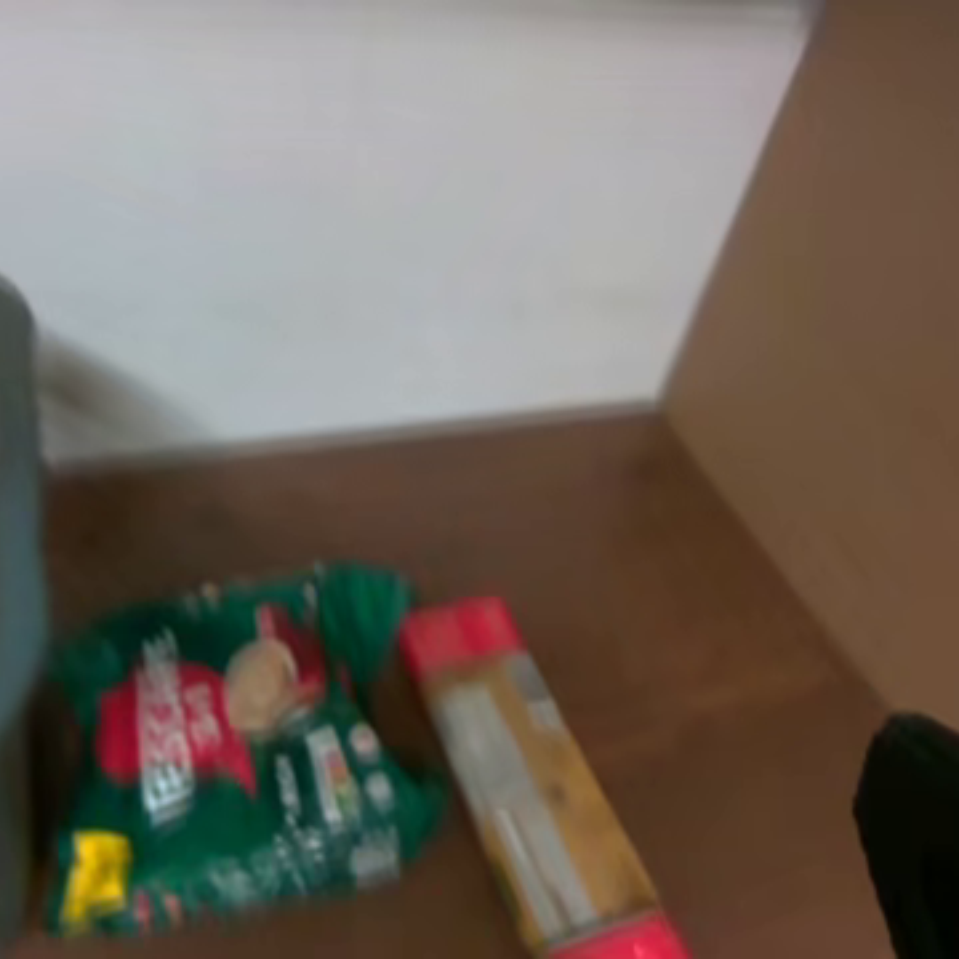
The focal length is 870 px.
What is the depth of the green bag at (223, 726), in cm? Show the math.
Actual span ≈ 18.0 cm
Edge pixels: (201, 593), (253, 906)
Span in the image = √((253 − 201)² + (906 − 593)²) = 317 px
Distance from the camera = focal length × actual span / span in the image = 870 × 18.0 / 317 = 49.4 cm
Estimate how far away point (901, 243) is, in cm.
59.5
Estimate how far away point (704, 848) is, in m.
0.548
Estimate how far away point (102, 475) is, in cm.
71.7
